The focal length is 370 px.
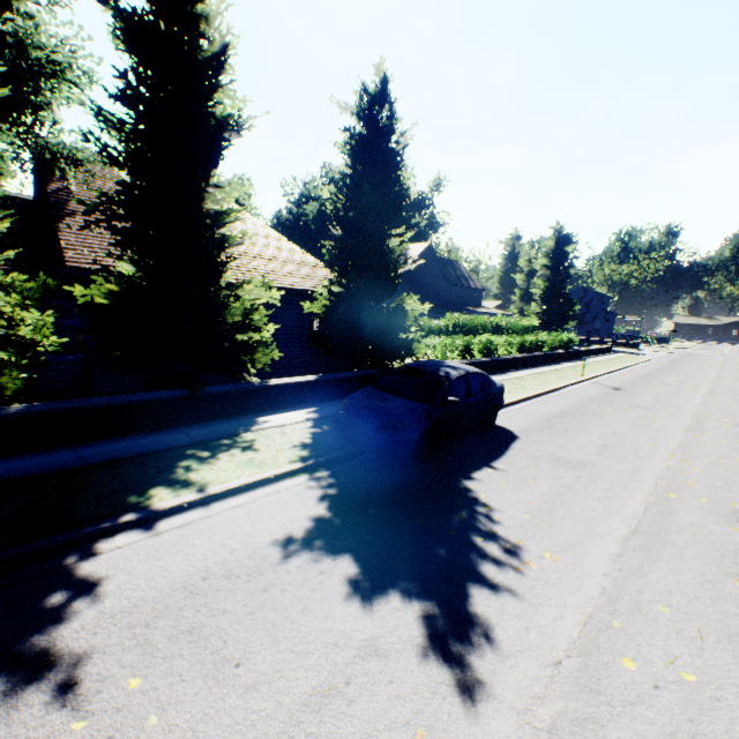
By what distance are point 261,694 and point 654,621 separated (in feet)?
12.2

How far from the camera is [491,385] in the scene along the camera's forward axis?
928 cm

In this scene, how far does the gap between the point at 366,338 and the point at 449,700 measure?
35.8 feet

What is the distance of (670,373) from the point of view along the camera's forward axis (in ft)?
77.3

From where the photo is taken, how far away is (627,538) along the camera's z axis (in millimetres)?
5020

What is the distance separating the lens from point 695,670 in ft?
10.3

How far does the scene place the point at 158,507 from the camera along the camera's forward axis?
4895mm

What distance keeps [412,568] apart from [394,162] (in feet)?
38.2

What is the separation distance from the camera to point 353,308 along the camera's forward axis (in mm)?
13305

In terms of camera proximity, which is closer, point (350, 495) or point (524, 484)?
point (350, 495)

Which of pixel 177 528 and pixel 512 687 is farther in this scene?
pixel 177 528

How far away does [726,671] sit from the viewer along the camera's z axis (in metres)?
3.15

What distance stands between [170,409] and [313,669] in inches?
259

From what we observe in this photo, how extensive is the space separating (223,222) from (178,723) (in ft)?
29.8

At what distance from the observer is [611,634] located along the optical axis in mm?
3451

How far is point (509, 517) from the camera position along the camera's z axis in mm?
5359

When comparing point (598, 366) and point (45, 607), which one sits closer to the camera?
point (45, 607)

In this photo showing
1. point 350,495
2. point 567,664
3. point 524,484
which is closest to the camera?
point 567,664

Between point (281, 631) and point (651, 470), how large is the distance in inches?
303

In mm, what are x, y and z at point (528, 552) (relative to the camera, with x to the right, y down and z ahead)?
(1971, 2271, 4586)

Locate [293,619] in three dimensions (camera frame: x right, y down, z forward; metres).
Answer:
(-0.70, 2.30, 3.40)

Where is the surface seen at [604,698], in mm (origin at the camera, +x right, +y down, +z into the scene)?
(1820, 2544, 2861)

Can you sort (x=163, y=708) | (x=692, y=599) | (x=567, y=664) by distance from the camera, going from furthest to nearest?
(x=692, y=599) > (x=567, y=664) > (x=163, y=708)
